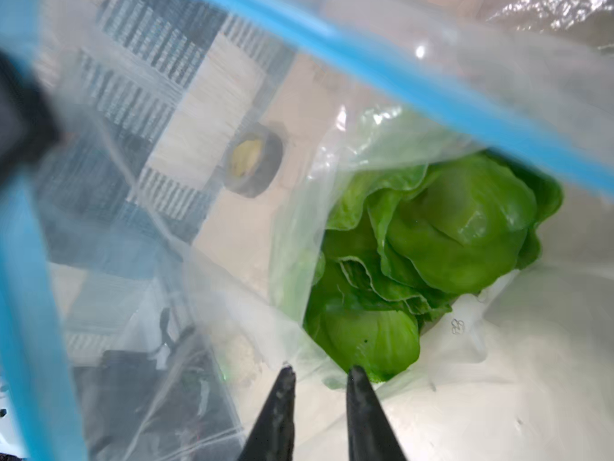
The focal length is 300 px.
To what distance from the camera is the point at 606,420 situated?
0.161 m

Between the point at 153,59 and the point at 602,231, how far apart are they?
0.600 meters

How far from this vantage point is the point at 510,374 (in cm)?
19.5

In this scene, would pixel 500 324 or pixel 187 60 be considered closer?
pixel 500 324

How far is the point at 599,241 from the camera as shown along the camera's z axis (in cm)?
18.1

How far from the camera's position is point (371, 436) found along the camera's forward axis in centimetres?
7.1

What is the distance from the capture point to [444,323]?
0.758 ft

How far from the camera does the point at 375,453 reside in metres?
0.068

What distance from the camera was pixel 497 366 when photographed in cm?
20.1

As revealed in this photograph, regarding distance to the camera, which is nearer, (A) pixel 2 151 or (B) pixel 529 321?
(A) pixel 2 151

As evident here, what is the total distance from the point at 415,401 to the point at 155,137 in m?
0.527

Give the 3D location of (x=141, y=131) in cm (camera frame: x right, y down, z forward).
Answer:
(-27.7, -15.6, 51.9)

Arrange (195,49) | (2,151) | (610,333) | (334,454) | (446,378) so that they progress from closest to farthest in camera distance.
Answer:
(2,151) < (610,333) < (446,378) < (334,454) < (195,49)

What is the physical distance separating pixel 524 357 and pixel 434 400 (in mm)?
68

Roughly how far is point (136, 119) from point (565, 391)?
1.990 ft

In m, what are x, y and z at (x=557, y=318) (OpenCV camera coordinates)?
(0.157, 0.051, 0.186)

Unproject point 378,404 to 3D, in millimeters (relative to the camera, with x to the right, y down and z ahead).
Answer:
(19, 41, 79)

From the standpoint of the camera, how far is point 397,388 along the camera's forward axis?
0.243 m

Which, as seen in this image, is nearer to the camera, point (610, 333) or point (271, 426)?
point (271, 426)

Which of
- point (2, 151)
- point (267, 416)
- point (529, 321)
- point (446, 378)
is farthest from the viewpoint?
point (446, 378)

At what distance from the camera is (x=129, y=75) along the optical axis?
489 mm

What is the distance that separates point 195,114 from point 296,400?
0.456 metres

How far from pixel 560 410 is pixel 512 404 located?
0.080ft
